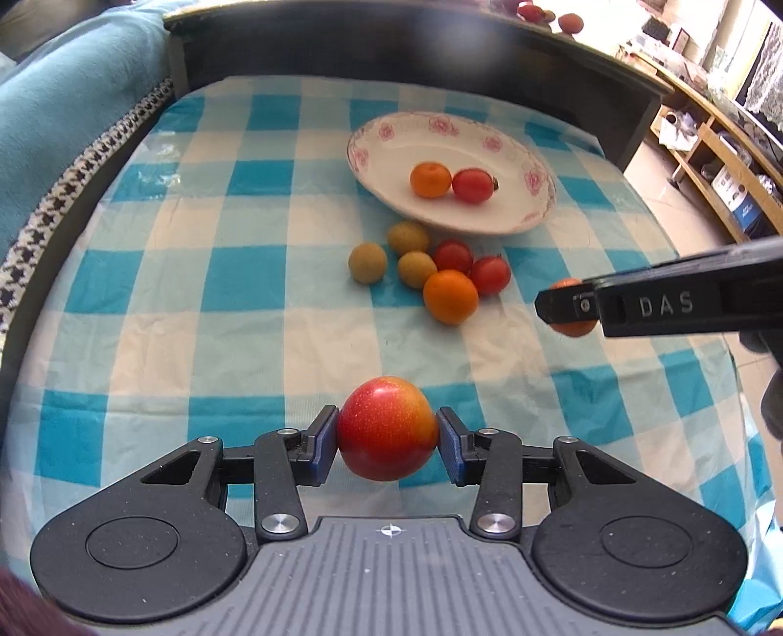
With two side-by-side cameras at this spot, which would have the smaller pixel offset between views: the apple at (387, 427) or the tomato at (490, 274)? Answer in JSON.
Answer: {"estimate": "the tomato"}
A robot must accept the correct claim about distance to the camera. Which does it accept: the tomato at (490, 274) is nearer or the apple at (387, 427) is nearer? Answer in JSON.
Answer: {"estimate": "the apple is nearer"}
